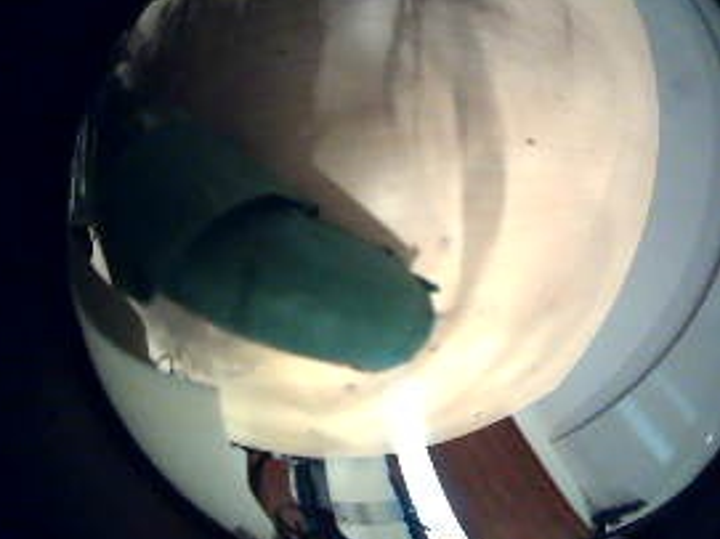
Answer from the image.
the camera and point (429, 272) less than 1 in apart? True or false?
False.

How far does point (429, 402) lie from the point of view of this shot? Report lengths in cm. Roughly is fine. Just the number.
12

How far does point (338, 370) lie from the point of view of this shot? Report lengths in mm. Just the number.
89

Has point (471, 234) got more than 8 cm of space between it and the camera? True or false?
False.

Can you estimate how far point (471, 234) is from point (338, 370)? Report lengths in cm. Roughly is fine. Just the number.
8

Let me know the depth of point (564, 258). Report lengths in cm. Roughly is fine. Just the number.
6

